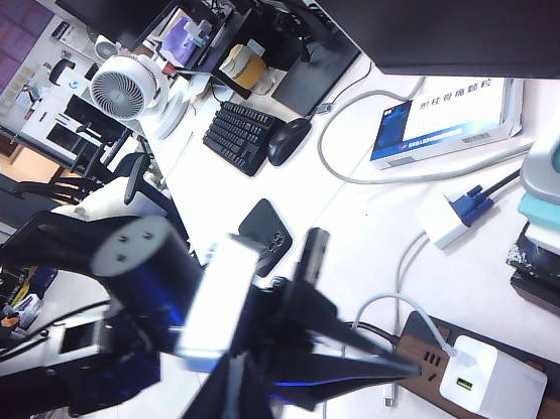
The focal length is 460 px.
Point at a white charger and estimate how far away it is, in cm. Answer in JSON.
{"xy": [495, 386], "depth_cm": 30.4}
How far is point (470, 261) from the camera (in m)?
0.474
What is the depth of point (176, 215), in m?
2.039
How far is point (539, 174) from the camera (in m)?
0.345
